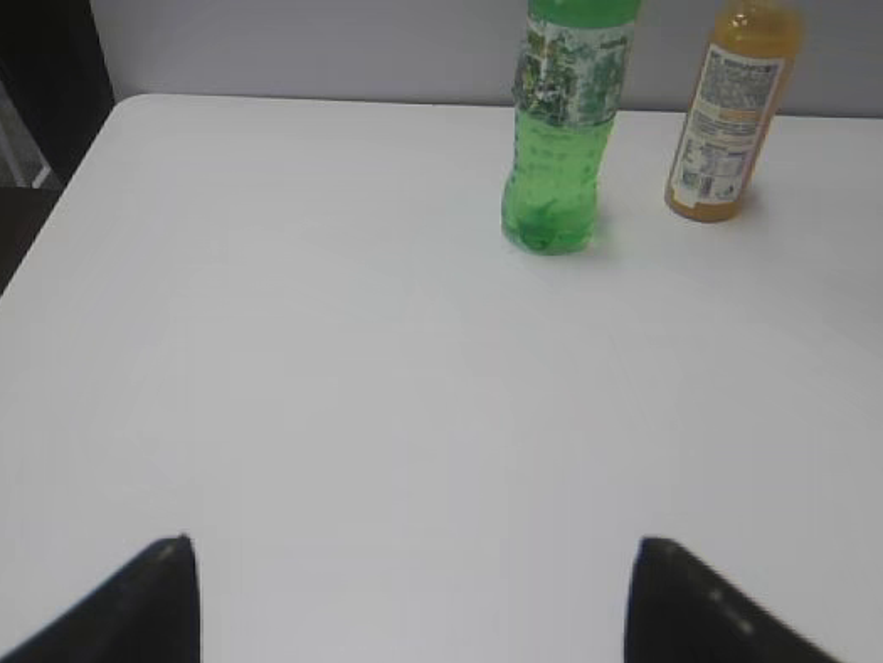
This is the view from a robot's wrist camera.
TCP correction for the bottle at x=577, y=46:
Right by 0.096 m / up by 0.085 m.
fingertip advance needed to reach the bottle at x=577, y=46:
0.397 m.
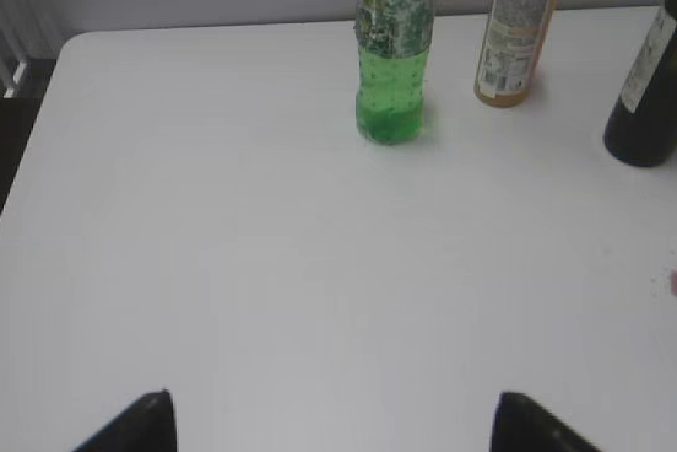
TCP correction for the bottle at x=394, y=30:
Right by 0.053 m / up by 0.088 m.
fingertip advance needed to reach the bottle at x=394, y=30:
0.408 m.
